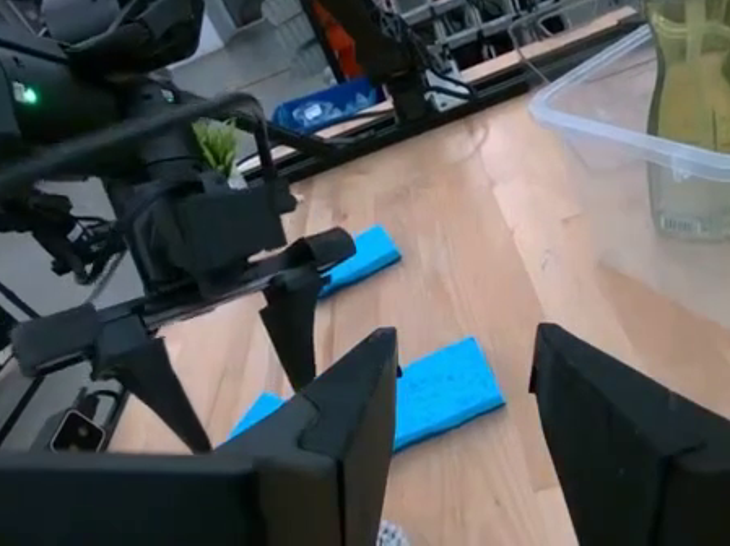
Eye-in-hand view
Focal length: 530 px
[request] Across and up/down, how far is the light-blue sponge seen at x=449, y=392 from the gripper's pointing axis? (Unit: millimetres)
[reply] Go 16 mm right and 165 mm down.
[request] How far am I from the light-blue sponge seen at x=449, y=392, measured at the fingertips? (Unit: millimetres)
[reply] That's about 275 mm.
